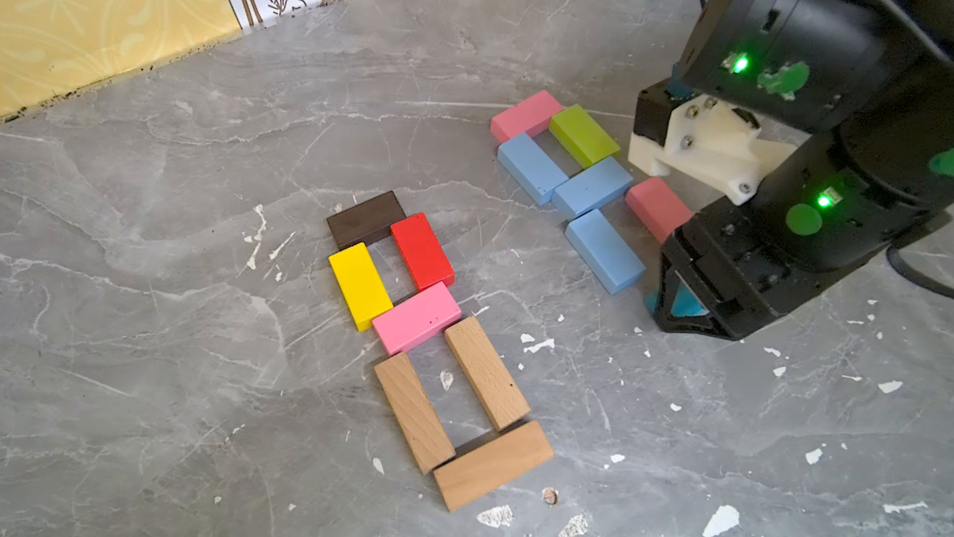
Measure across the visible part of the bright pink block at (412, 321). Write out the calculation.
Physical span ≈ 5.9 cm
Edge pixels: (381, 340), (453, 299)
Span in pixels = √((453 - 381)² + (340 - 299)²) = 83 px
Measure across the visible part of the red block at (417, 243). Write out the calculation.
Physical span ≈ 5.7 cm
Edge pixels: (405, 219), (437, 283)
Span in pixels = √((437 - 405)² + (283 - 219)²) = 72 px
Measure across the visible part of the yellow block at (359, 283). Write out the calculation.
Physical span ≈ 5.8 cm
Edge pixels: (345, 250), (375, 317)
Span in pixels = √((375 - 345)² + (317 - 250)²) = 73 px
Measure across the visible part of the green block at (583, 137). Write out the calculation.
Physical span ≈ 5.6 cm
Edge pixels: (560, 111), (603, 159)
Span in pixels = √((603 - 560)² + (159 - 111)²) = 64 px
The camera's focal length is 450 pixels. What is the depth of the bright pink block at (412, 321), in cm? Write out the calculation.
Distance from the camera = focal length × physical span / span in pixels = 450 × 5.9 / 83 = 32.0 cm
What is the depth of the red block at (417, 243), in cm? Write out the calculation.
Distance from the camera = focal length × physical span / span in pixels = 450 × 5.7 / 72 = 35.6 cm
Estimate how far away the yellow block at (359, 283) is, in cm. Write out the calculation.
Distance from the camera = focal length × physical span / span in pixels = 450 × 5.8 / 73 = 35.8 cm
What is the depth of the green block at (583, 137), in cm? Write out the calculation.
Distance from the camera = focal length × physical span / span in pixels = 450 × 5.6 / 64 = 39.4 cm
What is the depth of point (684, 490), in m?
0.285
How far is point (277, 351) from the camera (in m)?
0.337
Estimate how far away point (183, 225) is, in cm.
38.8
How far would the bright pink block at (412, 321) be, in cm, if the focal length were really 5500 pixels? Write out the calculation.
Distance from the camera = focal length × physical span / span in pixels = 5500 × 5.9 / 83 = 391.0 cm
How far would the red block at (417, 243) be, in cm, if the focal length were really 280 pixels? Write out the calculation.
Distance from the camera = focal length × physical span / span in pixels = 280 × 5.7 / 72 = 22.2 cm
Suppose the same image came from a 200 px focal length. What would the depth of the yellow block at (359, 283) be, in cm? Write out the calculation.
Distance from the camera = focal length × physical span / span in pixels = 200 × 5.8 / 73 = 15.9 cm
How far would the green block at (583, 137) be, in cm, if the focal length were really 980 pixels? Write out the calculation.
Distance from the camera = focal length × physical span / span in pixels = 980 × 5.6 / 64 = 85.8 cm
